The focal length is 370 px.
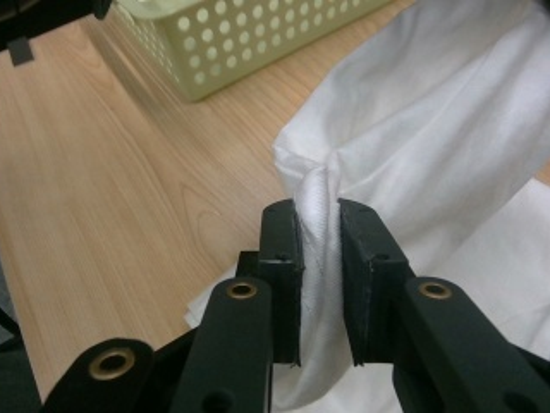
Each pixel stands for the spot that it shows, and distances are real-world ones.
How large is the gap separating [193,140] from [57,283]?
0.451ft

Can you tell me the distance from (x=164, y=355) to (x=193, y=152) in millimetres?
240

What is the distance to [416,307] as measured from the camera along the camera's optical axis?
0.063m

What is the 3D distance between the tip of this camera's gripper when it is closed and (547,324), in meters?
0.167

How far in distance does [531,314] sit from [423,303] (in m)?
0.181

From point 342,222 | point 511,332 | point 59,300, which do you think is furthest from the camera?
point 59,300

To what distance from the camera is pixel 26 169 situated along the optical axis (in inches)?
11.76

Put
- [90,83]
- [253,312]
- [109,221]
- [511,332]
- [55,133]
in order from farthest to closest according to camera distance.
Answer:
[90,83] > [55,133] > [109,221] > [511,332] > [253,312]

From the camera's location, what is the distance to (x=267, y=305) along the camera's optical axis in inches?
2.57

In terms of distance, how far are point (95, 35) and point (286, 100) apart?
0.766ft

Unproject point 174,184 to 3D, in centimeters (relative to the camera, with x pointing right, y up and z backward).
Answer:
(-7.3, 1.6, -27.4)

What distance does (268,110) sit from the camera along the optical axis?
304 mm

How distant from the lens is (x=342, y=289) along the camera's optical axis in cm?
9.1

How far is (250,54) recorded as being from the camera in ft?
1.022

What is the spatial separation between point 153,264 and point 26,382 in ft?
0.585

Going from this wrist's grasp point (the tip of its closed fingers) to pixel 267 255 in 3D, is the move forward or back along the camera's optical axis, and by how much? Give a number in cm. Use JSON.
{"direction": "back", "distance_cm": 3.3}

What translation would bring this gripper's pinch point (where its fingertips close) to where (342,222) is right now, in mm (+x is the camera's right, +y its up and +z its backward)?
(6, 2, 17)

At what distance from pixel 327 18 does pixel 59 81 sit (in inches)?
10.13

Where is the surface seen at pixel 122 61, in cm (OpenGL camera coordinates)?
(-14.7, 14.1, -36.3)

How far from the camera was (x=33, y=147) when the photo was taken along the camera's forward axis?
0.312m

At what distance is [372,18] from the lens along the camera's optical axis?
0.359 m

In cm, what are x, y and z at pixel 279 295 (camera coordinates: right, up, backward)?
(0.1, -1.8, -7.7)

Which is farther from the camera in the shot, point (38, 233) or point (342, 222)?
point (38, 233)

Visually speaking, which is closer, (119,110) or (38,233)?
(38,233)

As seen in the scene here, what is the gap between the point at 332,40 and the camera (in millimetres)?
346

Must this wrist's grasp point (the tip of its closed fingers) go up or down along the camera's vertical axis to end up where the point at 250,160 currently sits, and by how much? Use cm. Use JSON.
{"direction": "up", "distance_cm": 4.0}

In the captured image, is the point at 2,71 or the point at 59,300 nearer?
the point at 59,300
